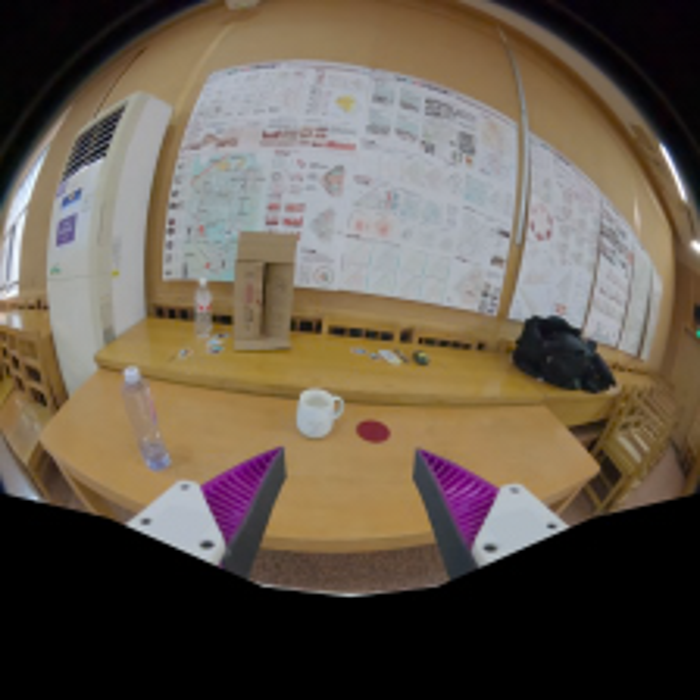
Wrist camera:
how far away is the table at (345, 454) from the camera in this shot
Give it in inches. ~24.0 inches
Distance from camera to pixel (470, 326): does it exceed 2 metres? no
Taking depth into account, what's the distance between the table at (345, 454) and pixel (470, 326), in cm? ~99.7 centimetres
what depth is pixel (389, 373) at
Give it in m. ~0.929 metres
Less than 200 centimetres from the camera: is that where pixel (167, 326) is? yes
